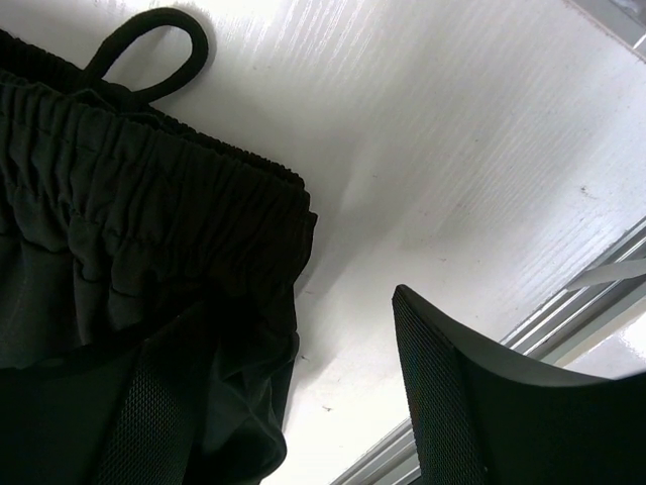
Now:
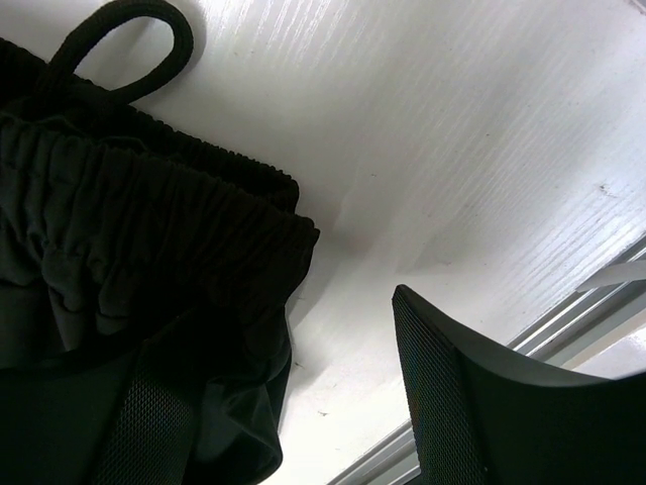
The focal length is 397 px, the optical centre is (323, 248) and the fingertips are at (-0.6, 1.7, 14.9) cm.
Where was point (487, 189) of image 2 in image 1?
[477, 190]
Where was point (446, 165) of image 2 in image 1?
[440, 167]
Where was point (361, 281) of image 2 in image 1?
[365, 277]
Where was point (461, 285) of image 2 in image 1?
[457, 281]
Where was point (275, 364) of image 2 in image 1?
[281, 354]
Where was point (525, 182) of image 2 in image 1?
[512, 183]
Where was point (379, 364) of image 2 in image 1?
[381, 359]
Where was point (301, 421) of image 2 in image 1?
[306, 416]
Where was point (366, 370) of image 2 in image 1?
[369, 364]
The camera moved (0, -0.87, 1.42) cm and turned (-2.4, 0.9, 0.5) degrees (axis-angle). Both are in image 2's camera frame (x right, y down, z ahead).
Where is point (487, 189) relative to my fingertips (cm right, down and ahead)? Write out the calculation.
Match in image 1: (477, 190)
Lens distortion: small, but the shift is too small to rely on once the turn is undone
Estimated depth ≈ 13.8 cm
Right of the camera = (x - centre x) · depth / focal length = (487 - 323) · 13.8 / 397 = 5.7 cm
Down from the camera = (y - centre y) · depth / focal length = (189 - 248) · 13.8 / 397 = -2.1 cm
Offset = (right, down, depth) - fingertips = (5.7, -2.1, 13.8) - (-0.6, 1.7, 14.9) = (6.3, -3.8, -1.1) cm
Between the fingers? no
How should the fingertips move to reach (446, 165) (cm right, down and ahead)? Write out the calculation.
Match in image 1: (440, 167)
Lens distortion: small
Corrected for the turn = (440, 167) rotated by (2.4, -0.9, -0.5) degrees = (434, 149)
Shift in y = 149 - 165 = -16 px
Pixels from centre = 149 - 248 = -99 px
Depth = (focal length · move down - pixels from centre · move ahead) / shift = (397 · (-0.87) - (-99) · 1.42) / (-16) = (-345.39 - (-140.58)) / (-16) = -204.81 / (-16) = 12.8 cm
Right of the camera = (x - centre x) · depth / focal length = (446 - 323) · 12.8 / 397 = 4.0 cm
Down from the camera = (y - centre y) · depth / focal length = (165 - 248) · 12.8 / 397 = -2.7 cm
Offset = (right, down, depth) - fingertips = (4.0, -2.7, 12.8) - (-0.6, 1.7, 14.9) = (4.6, -4.4, -2.1) cm
Between the fingers? no
